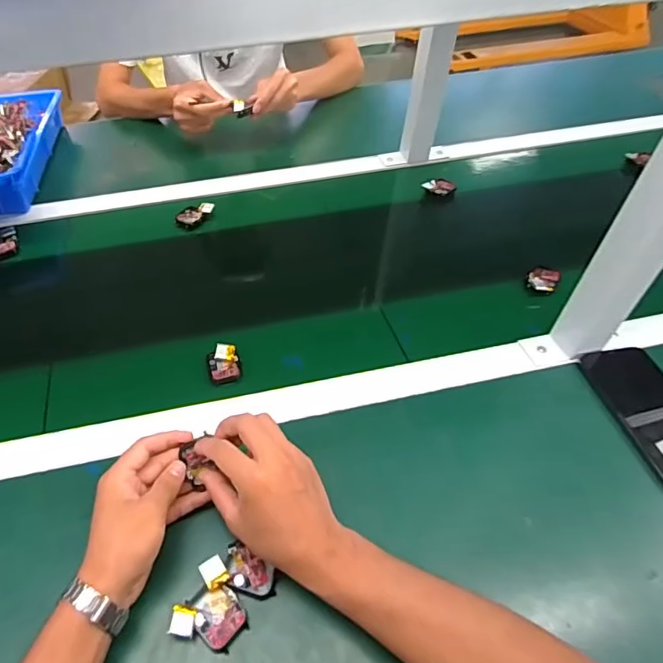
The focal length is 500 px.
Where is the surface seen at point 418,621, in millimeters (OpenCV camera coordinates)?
(55, 197, 373)

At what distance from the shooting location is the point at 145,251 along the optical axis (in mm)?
793

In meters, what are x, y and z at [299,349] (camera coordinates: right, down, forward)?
(-0.042, 0.019, 0.601)

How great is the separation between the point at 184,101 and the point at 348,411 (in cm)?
59.1

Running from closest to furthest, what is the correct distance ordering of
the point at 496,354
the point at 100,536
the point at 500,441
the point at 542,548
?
the point at 100,536 → the point at 542,548 → the point at 500,441 → the point at 496,354

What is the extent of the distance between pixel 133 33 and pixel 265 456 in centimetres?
31.4

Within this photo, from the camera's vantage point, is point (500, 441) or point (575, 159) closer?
point (500, 441)

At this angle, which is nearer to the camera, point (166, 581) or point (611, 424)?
point (166, 581)

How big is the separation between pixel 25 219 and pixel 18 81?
186.5cm

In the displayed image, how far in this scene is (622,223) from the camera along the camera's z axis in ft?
1.648

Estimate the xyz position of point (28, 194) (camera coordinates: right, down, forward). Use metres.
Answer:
(-0.474, -0.214, 0.704)

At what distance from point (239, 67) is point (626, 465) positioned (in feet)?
3.245

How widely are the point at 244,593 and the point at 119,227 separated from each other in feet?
1.756

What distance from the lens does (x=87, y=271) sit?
751 millimetres

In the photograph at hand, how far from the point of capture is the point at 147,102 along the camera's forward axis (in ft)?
2.821

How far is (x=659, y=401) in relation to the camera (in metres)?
0.564

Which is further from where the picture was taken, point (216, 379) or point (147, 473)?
point (216, 379)

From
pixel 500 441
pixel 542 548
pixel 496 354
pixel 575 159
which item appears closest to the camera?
pixel 542 548

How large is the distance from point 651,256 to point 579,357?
0.141 meters

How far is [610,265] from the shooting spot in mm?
529

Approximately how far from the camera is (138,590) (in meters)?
0.390

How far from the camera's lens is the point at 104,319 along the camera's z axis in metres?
0.780

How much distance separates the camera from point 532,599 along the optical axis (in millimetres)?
445
